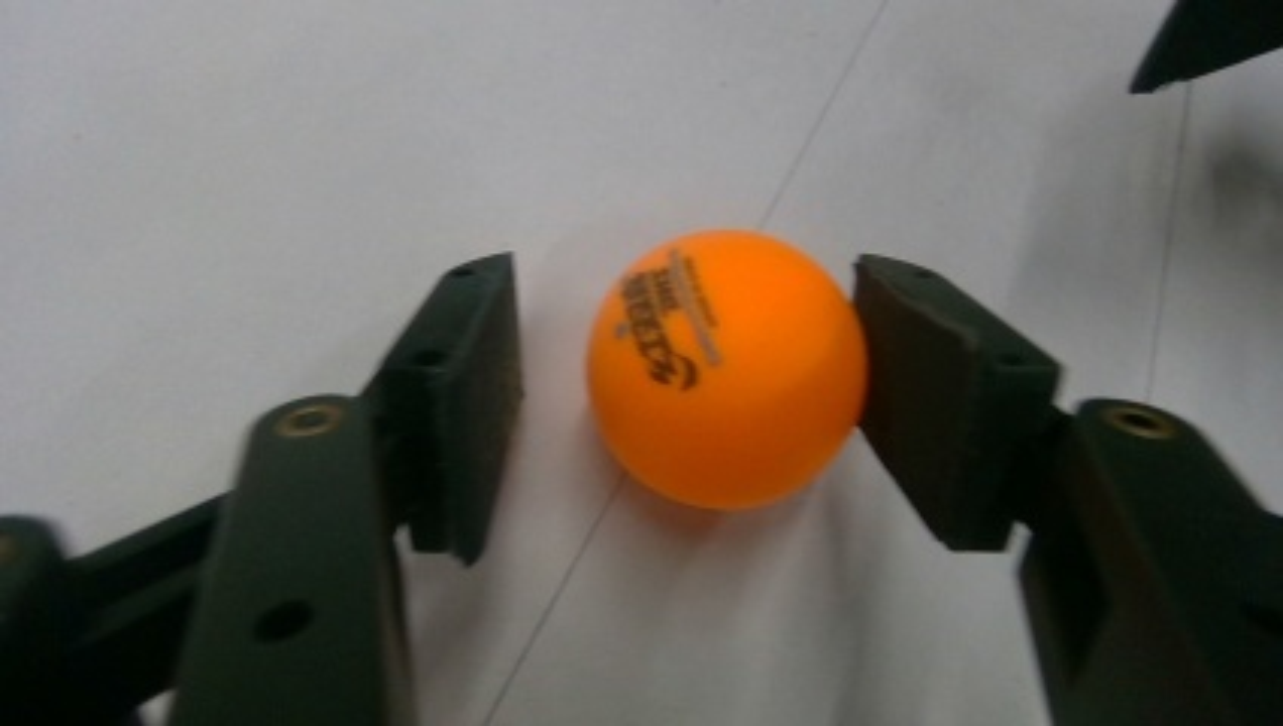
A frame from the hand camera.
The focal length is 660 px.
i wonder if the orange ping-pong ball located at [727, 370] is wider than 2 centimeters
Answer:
Yes.
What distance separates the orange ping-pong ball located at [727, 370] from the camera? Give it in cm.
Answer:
About 8 centimeters.
